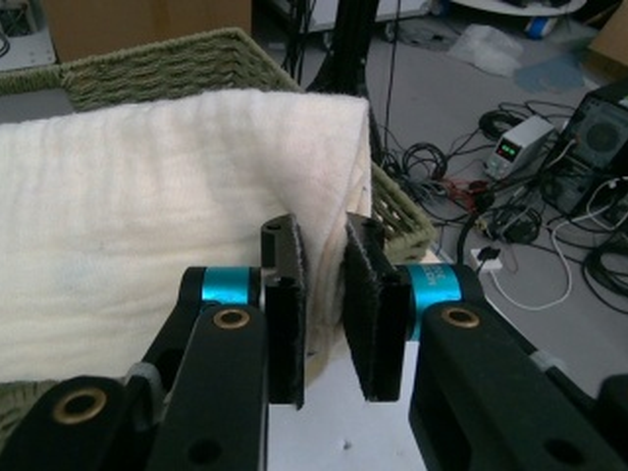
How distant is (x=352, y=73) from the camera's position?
126.6 centimetres

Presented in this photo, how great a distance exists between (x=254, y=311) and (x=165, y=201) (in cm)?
7.0

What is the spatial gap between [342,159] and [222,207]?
0.126 ft

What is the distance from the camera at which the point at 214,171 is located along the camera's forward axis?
0.125 metres

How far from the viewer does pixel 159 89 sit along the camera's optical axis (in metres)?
0.358

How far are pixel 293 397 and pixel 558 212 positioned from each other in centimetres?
156.1

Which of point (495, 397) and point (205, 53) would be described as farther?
point (205, 53)

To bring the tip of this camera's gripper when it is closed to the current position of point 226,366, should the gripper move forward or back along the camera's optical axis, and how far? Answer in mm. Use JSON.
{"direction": "back", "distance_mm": 56}

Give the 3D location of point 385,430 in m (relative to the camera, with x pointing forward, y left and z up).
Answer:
(0.274, -0.045, -0.123)

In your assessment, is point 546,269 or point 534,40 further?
point 534,40

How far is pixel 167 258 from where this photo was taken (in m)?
0.126

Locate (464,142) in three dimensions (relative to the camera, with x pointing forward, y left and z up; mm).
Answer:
(1669, -562, 353)

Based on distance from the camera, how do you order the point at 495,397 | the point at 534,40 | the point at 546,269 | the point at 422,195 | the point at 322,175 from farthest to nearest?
1. the point at 534,40
2. the point at 422,195
3. the point at 546,269
4. the point at 322,175
5. the point at 495,397

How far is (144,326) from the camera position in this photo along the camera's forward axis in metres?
0.129

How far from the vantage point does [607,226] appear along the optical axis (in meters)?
1.384

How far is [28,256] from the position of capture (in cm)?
12.5

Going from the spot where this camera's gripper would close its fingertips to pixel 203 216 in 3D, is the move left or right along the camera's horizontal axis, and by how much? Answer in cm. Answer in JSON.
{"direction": "left", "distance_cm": 3.1}

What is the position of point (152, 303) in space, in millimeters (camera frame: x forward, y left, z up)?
(127, 50, -21)

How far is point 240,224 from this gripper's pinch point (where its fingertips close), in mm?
25

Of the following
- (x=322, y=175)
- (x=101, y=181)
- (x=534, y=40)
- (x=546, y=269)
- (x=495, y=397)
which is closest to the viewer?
(x=495, y=397)

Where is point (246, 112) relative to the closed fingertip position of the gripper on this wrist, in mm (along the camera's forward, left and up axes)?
(6, 17, 41)

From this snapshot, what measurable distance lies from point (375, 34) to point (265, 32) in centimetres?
56.3

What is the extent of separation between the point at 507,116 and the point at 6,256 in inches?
75.86

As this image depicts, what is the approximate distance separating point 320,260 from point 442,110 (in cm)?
185.5

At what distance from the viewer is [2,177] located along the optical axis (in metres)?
0.135

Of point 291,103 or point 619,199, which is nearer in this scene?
point 291,103

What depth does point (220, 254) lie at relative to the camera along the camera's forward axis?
0.415ft
